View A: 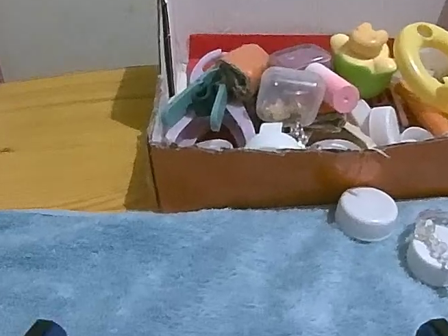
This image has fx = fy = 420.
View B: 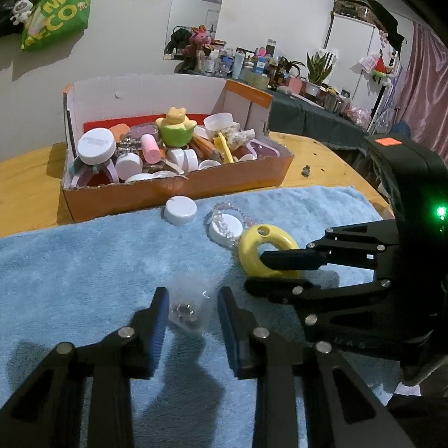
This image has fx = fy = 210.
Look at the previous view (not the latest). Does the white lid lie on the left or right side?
right
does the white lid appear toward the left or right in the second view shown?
left
